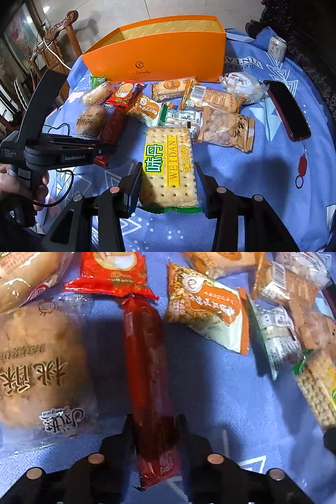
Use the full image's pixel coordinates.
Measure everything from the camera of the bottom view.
Determine the physical width of the red sausage near (148, 364). In millimeters, please.
Close to 23 mm.
Please report the distance between the lens and the red biscuit pack near (112, 261). In millimeters, please.
The depth is 123 mm.
